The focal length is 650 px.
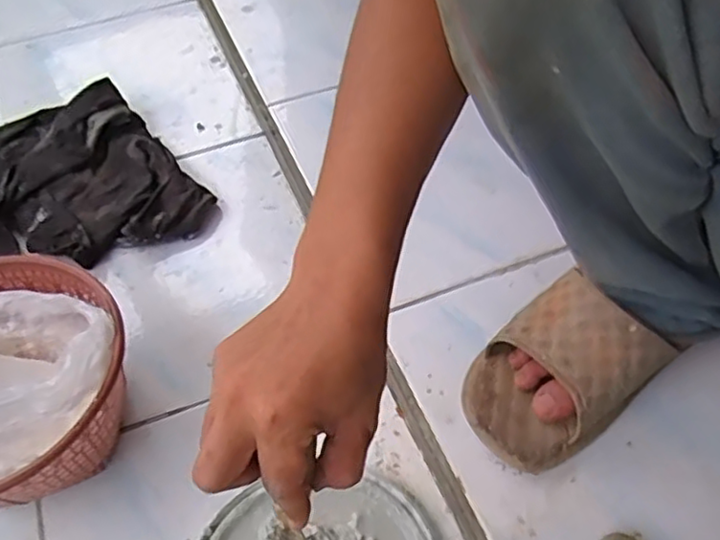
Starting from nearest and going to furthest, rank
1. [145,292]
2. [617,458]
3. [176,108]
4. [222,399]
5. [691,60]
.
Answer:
[691,60], [222,399], [617,458], [145,292], [176,108]

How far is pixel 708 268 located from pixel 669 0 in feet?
0.82

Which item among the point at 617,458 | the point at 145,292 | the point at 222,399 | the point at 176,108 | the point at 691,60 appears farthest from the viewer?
the point at 176,108

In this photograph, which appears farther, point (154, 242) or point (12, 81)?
point (12, 81)

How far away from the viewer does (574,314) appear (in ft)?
1.54

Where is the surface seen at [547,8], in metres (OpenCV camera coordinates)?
(0.063, -0.087, 0.225)

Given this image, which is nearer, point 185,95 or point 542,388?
point 542,388

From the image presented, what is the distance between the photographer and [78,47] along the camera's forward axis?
0.87 m

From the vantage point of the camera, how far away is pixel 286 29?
825 mm

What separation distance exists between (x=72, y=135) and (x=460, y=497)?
553mm

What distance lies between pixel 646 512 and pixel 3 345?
0.48 m

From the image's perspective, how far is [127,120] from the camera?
72.4 centimetres

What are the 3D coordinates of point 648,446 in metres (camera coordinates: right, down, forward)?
(0.213, 0.130, 0.461)

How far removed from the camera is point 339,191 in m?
0.32

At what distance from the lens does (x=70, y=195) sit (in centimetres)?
68.3

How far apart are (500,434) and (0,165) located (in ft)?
1.94

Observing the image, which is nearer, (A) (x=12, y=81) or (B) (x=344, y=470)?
(B) (x=344, y=470)

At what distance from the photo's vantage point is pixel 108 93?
0.74m

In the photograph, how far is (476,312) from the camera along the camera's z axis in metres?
0.55

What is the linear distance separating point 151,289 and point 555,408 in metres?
0.38

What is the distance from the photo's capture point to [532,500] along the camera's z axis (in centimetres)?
44.0

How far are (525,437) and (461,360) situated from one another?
8.4 centimetres

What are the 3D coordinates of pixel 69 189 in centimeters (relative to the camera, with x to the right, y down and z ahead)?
(-29.7, -8.0, 68.8)
